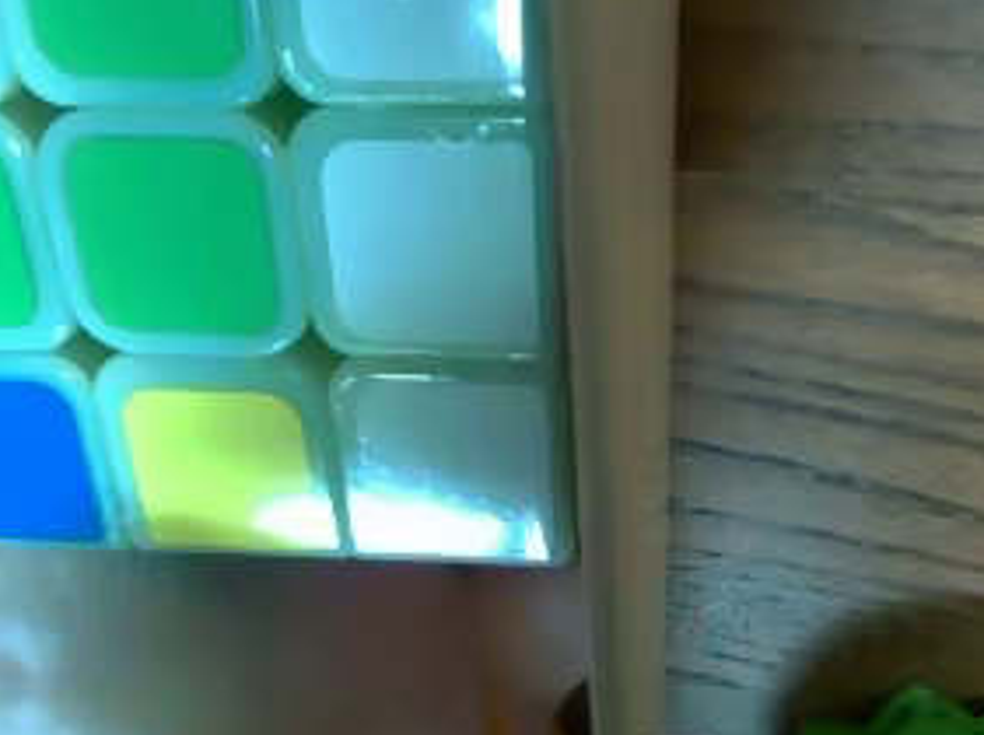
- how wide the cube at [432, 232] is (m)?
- approx. 0.02 metres
